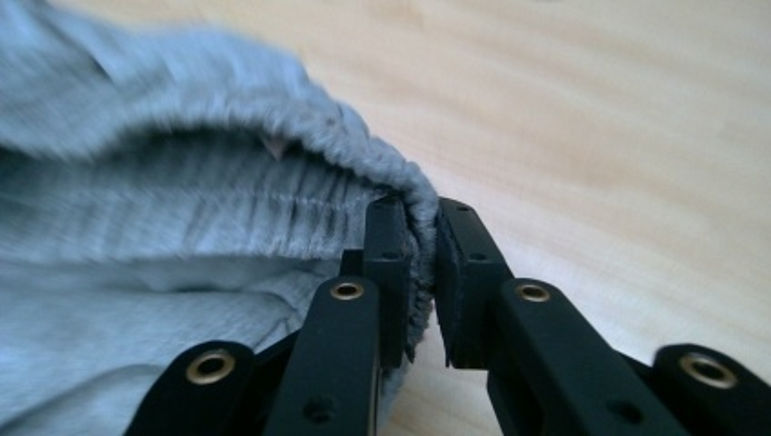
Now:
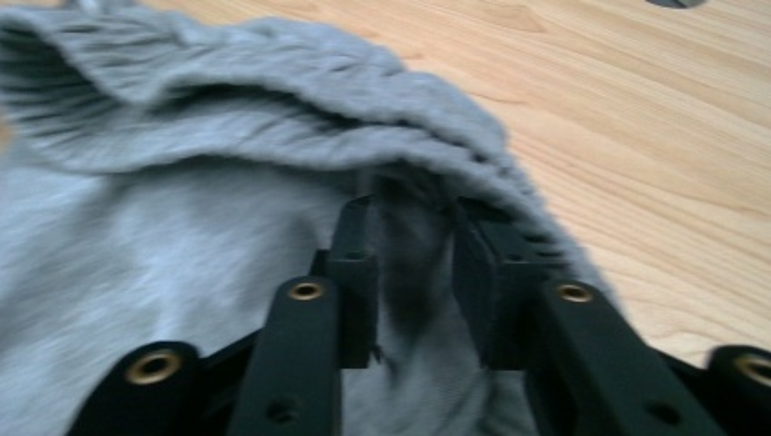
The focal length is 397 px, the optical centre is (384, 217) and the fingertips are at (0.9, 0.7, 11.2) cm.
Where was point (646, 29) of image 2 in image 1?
[516, 19]
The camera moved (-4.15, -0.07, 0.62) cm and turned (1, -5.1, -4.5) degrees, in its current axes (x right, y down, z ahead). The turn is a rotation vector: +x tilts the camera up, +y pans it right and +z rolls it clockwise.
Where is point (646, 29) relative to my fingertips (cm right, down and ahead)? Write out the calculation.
Same point in image 1: (516, 19)
Lens distortion: small
Without the rotation = (516, 19) rotated by (-1, 5.1, 4.5) degrees = (571, 33)
Shift in x = 571 - 646 = -75 px
Pixels from centre = 571 - 384 = 187 px
Depth = (focal length · move right - pixels from centre · move ahead) / shift = (397 · (-4.15) - 187 · 0.62) / (-75) = (-1647.55 - 115.94) / (-75) = -1763.49 / (-75) = 23.5 cm
Right of the camera ≈ 15.6 cm
Down from the camera ≈ -11.3 cm
From the fingertips = (right, down, depth) - fingertips = (15.6, -11.3, 23.5) - (0.9, 0.7, 11.2) = (14.7, -12.0, 12.3) cm
Between the fingers? no
